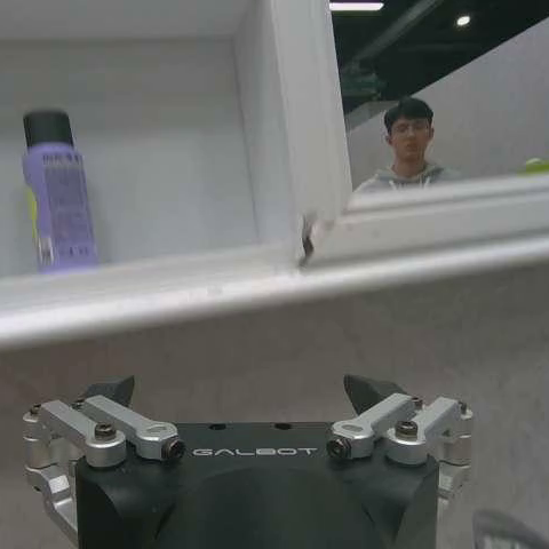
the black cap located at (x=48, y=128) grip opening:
0.032 m
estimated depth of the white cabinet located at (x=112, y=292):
0.304 m
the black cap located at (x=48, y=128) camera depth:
0.331 m
